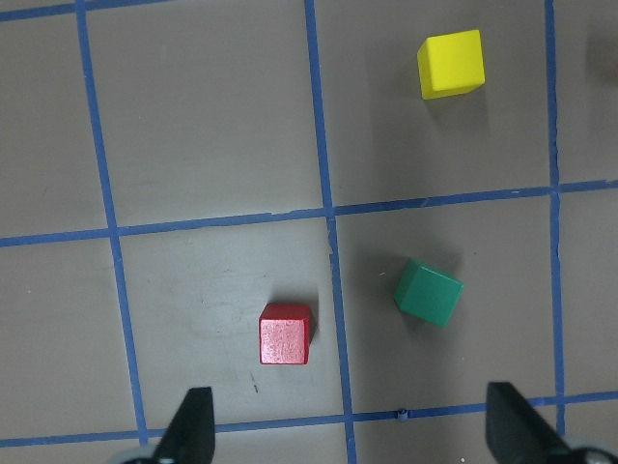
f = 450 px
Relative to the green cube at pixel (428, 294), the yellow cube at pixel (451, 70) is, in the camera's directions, 0.015 metres to the right, 0.212 metres up and 0.024 metres back.
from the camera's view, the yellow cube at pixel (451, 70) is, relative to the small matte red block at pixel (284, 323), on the right.
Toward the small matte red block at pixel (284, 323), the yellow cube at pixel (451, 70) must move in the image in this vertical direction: down.
